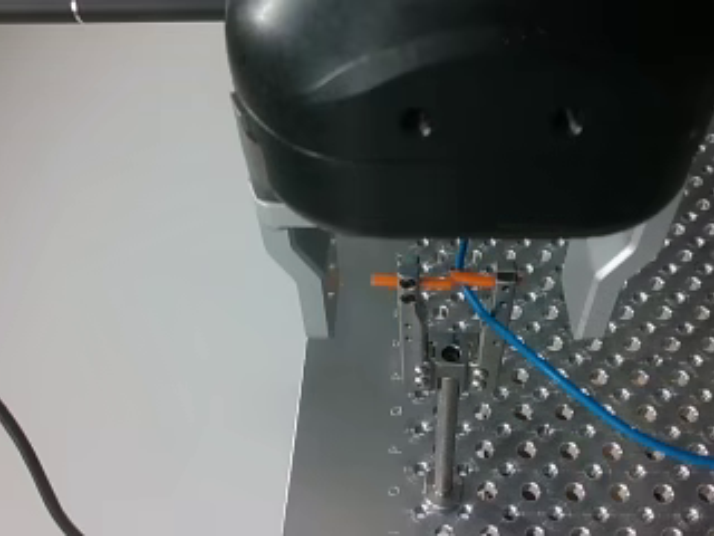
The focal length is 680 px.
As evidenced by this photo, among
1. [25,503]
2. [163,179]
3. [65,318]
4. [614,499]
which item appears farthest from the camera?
[163,179]

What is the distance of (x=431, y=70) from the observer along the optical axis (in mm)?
74

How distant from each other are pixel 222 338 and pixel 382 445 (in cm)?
11.1

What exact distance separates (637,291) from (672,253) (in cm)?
3.7

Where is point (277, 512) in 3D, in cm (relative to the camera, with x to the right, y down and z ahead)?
(-3.6, 11.3, 31.4)

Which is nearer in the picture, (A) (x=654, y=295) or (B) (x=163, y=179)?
(A) (x=654, y=295)

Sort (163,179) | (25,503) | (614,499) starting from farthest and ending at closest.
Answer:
(163,179), (25,503), (614,499)

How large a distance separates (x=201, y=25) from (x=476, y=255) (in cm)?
34.5

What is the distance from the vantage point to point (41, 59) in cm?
57.3

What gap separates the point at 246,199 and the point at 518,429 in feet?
0.750

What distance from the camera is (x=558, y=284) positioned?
375 millimetres

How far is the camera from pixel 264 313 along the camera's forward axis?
38.5 cm

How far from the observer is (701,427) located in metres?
0.316

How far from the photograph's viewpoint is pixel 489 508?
301 mm

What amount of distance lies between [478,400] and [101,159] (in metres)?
0.313

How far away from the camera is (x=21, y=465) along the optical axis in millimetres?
343

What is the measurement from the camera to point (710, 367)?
0.335m

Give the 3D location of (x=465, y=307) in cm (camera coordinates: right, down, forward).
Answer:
(6.0, 2.2, 37.1)

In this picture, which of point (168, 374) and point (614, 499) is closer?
point (614, 499)

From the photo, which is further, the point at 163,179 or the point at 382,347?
the point at 163,179

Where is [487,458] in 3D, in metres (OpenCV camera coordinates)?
(0.062, 0.091, 0.316)

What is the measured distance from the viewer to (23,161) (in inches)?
19.32

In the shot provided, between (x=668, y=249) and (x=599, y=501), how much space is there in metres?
0.162
